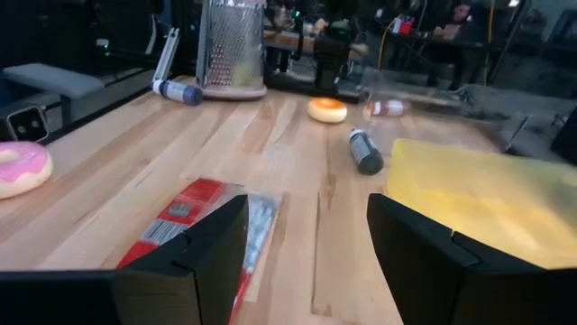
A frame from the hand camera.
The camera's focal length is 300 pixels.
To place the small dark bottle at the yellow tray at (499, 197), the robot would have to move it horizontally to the right in the image.
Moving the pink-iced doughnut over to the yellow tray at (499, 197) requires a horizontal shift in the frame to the right.
